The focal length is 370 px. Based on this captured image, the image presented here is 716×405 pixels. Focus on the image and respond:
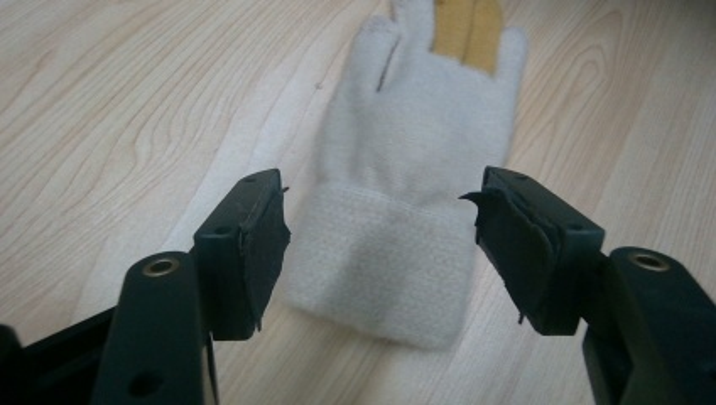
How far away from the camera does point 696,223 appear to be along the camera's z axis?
0.19 meters

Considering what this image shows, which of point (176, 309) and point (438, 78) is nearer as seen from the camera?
point (176, 309)

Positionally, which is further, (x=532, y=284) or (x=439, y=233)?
(x=439, y=233)

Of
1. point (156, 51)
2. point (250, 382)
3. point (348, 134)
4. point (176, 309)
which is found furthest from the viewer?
point (156, 51)

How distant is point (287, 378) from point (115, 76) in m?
0.17

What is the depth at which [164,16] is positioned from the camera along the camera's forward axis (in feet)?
0.67

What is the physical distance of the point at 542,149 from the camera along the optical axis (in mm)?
193

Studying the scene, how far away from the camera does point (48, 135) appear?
0.17 m

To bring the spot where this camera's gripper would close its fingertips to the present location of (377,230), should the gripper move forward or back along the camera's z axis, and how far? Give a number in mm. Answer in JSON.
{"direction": "forward", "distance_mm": 40}

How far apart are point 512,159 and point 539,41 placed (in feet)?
0.29

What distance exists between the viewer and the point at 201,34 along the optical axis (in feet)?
0.66

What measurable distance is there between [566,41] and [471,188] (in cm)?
13.5

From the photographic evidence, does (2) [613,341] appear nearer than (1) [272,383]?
Yes

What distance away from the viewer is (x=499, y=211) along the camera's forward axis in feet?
0.31

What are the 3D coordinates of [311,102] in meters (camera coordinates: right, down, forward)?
(-0.024, -0.052, 0.191)

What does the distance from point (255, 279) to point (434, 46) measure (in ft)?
0.54

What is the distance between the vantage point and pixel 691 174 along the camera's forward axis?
0.20 metres

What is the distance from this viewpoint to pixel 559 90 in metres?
0.21

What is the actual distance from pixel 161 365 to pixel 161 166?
0.463ft

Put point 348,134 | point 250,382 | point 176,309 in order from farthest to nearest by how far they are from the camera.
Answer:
point 348,134, point 250,382, point 176,309

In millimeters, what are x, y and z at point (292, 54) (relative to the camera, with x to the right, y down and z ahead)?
(-36, -81, 201)

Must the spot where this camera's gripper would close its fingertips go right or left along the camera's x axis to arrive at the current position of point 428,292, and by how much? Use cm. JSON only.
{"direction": "right", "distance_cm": 2.3}

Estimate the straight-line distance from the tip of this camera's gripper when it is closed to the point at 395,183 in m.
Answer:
0.05

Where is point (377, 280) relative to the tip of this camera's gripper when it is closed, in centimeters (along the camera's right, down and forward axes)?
(0.3, 3.5, 3.5)

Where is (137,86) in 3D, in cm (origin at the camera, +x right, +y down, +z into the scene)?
(-11.2, -5.9, 18.5)

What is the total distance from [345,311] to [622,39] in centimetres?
24.2

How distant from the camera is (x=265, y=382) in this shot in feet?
0.47
